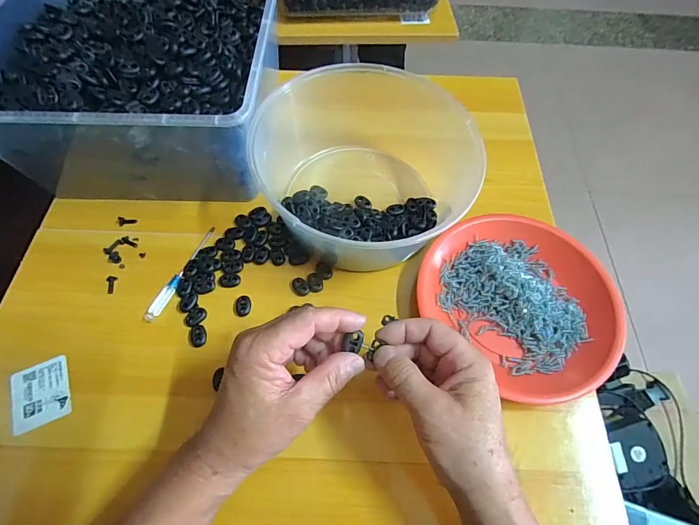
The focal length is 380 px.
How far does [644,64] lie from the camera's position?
1.329 meters

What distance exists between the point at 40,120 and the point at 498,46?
156.8 centimetres

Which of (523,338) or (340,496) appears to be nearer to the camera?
(340,496)

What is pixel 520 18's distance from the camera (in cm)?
159.4

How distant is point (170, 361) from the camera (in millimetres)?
371

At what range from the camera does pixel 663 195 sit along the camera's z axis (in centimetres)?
122.5

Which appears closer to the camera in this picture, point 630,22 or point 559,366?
point 559,366

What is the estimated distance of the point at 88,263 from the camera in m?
0.412

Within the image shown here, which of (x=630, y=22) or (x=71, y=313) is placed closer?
(x=71, y=313)

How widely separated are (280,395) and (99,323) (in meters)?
0.252

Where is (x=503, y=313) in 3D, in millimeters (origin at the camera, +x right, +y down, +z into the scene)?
(155, 51, 386)

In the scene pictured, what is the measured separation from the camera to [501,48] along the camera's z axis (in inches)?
57.46

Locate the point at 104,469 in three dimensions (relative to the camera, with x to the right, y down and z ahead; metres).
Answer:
(-0.208, 0.175, 0.326)

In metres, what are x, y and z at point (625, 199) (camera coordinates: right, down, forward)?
(0.933, -0.212, 1.299)

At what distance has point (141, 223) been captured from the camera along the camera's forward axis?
0.448 metres

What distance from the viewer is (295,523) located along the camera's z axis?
0.307 meters

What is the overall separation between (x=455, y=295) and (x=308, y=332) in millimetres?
194

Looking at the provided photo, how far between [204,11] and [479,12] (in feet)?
4.874

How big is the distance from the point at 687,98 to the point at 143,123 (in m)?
1.657

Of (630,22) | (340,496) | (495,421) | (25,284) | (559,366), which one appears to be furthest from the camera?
(630,22)

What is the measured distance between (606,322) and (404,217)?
224mm

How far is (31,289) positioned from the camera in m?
0.401

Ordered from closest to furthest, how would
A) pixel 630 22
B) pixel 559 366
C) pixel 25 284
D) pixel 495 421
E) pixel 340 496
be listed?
pixel 495 421
pixel 340 496
pixel 559 366
pixel 25 284
pixel 630 22
